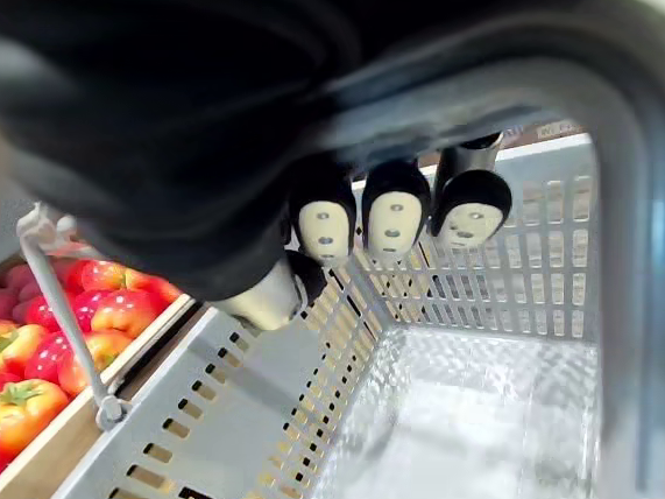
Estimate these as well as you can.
Distance (pixel x=285, y=304, pixel x=481, y=337) (metres): 0.281
deeper of pixel x=481, y=337 and pixel x=270, y=276: pixel x=481, y=337
farther from viewpoint pixel x=282, y=342 vs pixel x=349, y=293: pixel x=349, y=293
pixel x=285, y=304 camera range (metres): 0.101
